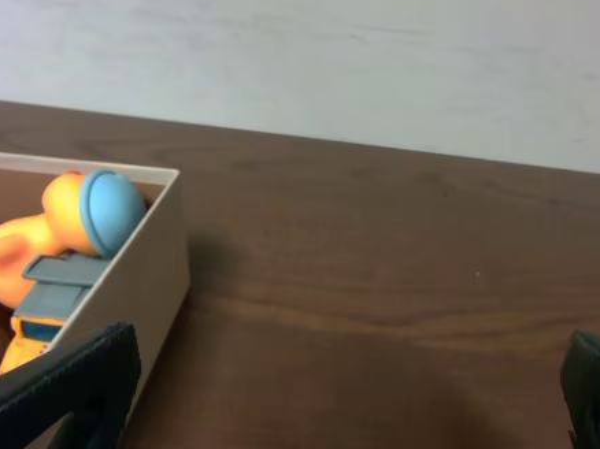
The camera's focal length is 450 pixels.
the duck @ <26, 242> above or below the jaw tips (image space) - above
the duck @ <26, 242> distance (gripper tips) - 9.1 inches
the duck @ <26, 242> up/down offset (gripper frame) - down by 2.0 inches
